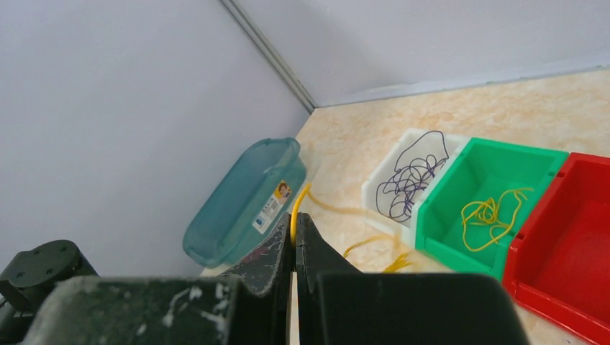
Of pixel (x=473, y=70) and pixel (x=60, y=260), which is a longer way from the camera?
Pixel (x=473, y=70).
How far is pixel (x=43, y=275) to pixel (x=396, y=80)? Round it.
30in.
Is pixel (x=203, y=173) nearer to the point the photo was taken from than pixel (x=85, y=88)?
No.
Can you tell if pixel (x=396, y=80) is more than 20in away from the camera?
Yes.
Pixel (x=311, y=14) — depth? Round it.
30in.
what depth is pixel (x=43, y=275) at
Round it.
11in.
